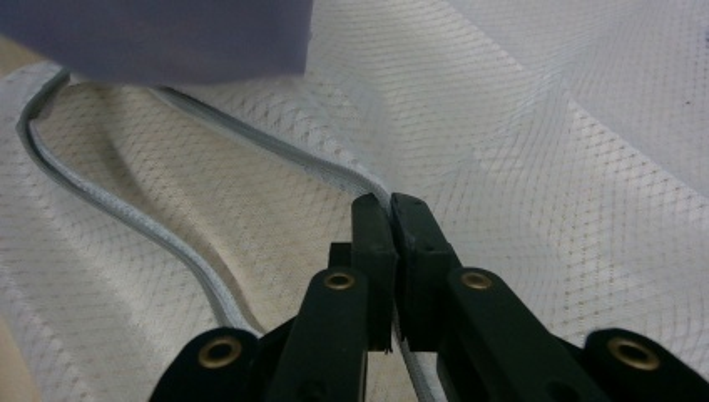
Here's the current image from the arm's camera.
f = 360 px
The estimated distance from the surface at (x=101, y=300) to the surface at (x=72, y=360) is 3 centimetres.
The surface at (x=607, y=324) lies at a distance from the surface at (x=251, y=166) of about 19 centimetres.
Between the surface at (x=72, y=360) and the surface at (x=656, y=81), the object deeper in the scene is the surface at (x=656, y=81).
